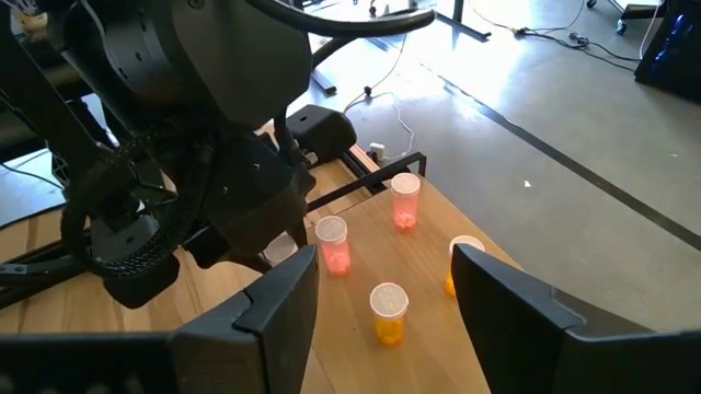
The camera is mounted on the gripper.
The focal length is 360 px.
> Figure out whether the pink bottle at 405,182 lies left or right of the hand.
Right, as far as I can tell.
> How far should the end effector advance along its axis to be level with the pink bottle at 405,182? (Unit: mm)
It's 214 mm.
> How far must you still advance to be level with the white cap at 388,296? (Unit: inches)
About 4.6 in.
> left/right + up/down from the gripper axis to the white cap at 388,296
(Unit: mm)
You'd move 11 mm right and 98 mm down.
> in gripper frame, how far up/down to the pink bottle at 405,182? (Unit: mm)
The gripper should go 46 mm down.
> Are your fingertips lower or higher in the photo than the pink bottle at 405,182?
The fingertips are lower in the photo.
